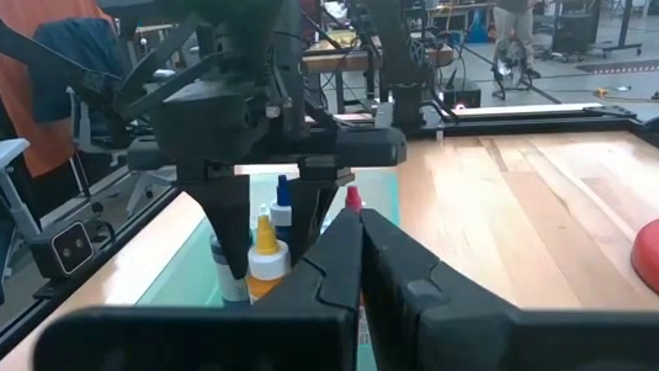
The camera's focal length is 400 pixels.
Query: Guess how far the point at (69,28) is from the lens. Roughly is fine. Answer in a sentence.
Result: Seen from the camera, the point at (69,28) lies at a depth of 202 centimetres.
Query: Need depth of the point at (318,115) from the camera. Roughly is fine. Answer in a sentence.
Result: The z-distance from the camera to the point at (318,115) is 26 centimetres.
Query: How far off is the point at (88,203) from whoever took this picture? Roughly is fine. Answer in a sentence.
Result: In camera coordinates, the point at (88,203) has a depth of 269 centimetres.
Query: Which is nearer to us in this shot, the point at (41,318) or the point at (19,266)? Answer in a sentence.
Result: Out of the point at (41,318) and the point at (19,266), closest to the camera is the point at (41,318).
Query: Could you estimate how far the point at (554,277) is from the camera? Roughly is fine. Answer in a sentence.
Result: In this image, the depth of the point at (554,277) is roughly 37 centimetres.
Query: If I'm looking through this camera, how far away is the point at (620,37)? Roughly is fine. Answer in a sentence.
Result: The distance between the camera and the point at (620,37) comes out to 458 centimetres.
